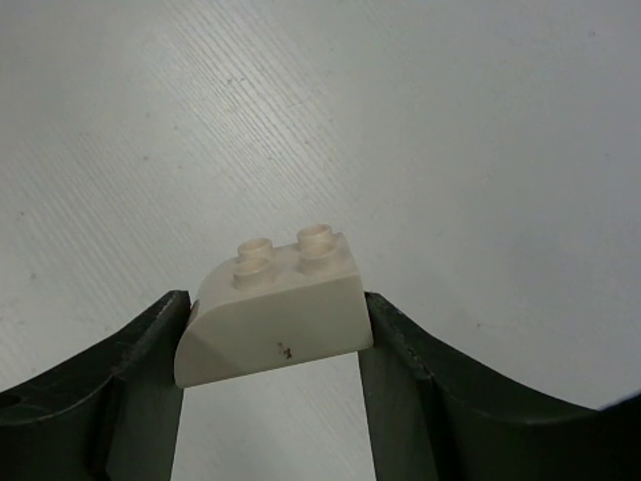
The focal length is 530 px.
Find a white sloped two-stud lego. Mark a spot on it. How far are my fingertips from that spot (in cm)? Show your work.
Where the fingertips would meet: pixel (272, 303), depth ~ 14.9 cm
White sloped two-stud lego: pixel (278, 306), depth ~ 12.0 cm
Forward = object depth - fingertip depth = 12.0 - 14.9 = -2.9 cm
Right of the fingertips ~ 0.1 cm
Down from the fingertips ~ -0.4 cm
Total distance = sqrt(forward**2 + right**2 + down**2) = sqrt((-2.9)**2 + 0.1**2 + (-0.4)**2) = 2.9 cm
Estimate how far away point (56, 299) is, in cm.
28.4
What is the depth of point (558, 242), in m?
0.319
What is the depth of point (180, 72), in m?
0.312
